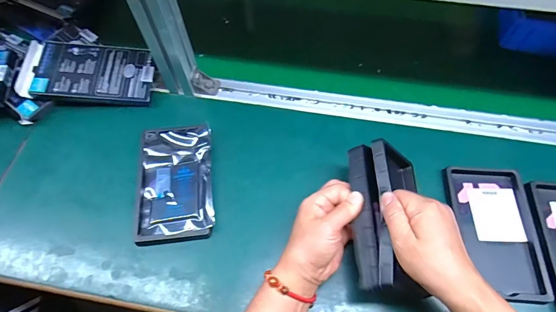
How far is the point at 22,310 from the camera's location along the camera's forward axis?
732 mm

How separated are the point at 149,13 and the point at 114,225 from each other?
0.263 metres

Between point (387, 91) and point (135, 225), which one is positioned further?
point (387, 91)

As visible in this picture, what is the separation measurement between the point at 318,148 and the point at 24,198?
394 mm

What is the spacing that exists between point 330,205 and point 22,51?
511 mm

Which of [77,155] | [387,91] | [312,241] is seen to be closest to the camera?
[312,241]

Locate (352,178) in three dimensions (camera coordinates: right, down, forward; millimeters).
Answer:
(86, 26, 403)

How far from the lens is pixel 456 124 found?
1.704 ft

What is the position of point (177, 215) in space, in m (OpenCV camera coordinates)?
(-0.126, 0.075, 0.442)

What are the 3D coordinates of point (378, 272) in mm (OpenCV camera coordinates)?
(97, 113, 339)

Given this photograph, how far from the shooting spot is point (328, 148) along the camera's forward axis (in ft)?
1.618

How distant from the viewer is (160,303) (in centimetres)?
40.2

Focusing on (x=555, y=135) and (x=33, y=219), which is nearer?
(x=33, y=219)

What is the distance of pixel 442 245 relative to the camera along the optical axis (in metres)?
0.314

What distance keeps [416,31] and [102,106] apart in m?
0.827

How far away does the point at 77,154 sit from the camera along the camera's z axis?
49.8cm

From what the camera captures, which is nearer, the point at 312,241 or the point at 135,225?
the point at 312,241

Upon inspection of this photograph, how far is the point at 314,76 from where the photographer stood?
0.594 m

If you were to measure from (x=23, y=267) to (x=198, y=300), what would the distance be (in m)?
0.211

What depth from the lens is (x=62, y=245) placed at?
1.418ft

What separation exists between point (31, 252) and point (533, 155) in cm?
67.5

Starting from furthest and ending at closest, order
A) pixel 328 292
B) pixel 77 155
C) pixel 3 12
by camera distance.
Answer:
pixel 3 12, pixel 77 155, pixel 328 292

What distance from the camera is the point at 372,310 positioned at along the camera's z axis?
390mm
